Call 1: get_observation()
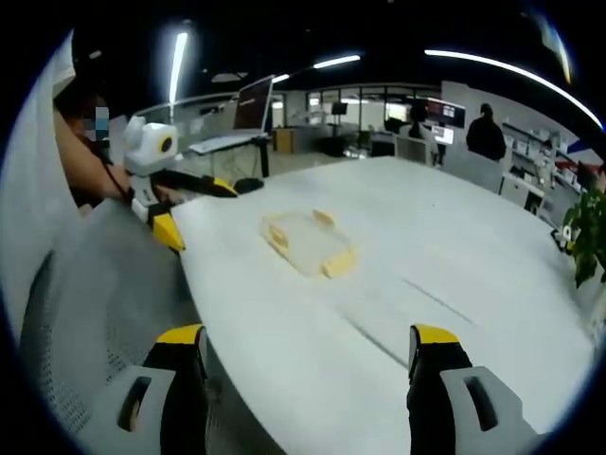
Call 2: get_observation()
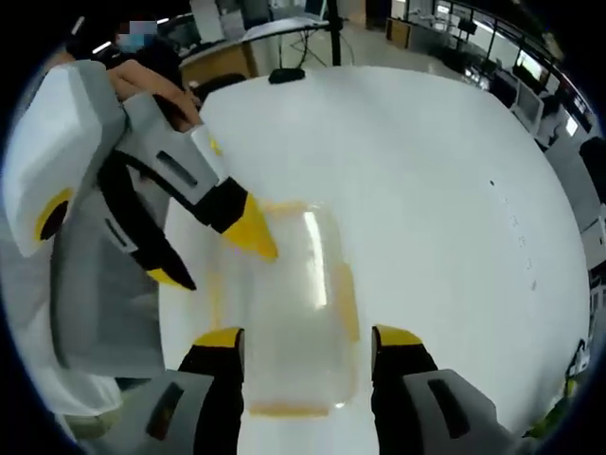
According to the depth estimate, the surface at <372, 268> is 215 mm from the camera.
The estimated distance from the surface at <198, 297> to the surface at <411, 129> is 445 mm.
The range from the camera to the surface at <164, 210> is 287 mm.
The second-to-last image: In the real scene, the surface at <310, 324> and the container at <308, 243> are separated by 159 mm, point to point.
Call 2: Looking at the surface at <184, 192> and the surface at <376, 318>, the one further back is the surface at <376, 318>.
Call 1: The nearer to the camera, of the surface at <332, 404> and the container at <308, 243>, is the surface at <332, 404>.
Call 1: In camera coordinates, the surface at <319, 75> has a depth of 4588 mm.
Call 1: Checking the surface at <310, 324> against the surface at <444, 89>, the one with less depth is the surface at <310, 324>.
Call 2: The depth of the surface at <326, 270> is 220 mm.
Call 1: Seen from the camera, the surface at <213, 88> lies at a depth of 4105 mm.
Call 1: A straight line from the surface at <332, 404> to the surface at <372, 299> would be 141 mm long.
